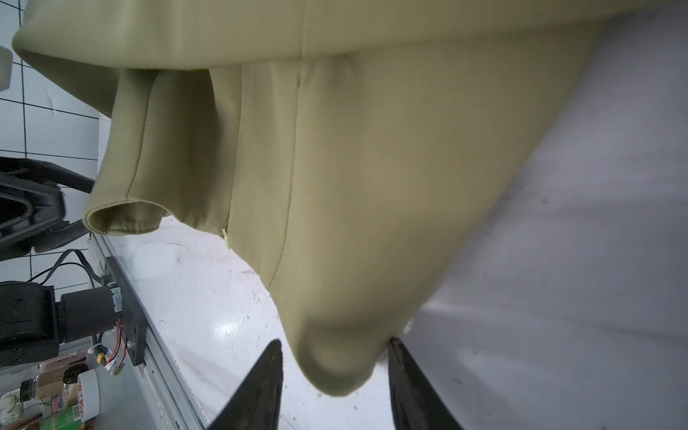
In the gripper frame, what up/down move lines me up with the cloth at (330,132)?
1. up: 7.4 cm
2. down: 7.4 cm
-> 1
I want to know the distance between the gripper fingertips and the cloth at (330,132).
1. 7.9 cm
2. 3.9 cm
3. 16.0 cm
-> 1
